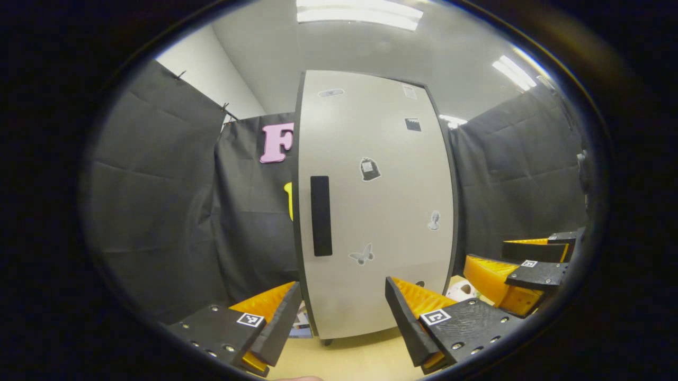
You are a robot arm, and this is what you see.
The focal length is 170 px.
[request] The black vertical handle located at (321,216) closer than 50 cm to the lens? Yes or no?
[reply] Yes.
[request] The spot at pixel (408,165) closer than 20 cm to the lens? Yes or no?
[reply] No.
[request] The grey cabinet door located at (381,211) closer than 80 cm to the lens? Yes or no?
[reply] Yes.
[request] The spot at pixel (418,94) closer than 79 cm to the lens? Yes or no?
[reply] Yes.
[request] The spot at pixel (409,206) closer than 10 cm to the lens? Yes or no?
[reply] No.
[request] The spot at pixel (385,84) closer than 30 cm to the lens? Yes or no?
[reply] No.
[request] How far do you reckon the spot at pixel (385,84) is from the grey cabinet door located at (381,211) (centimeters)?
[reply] 43.5
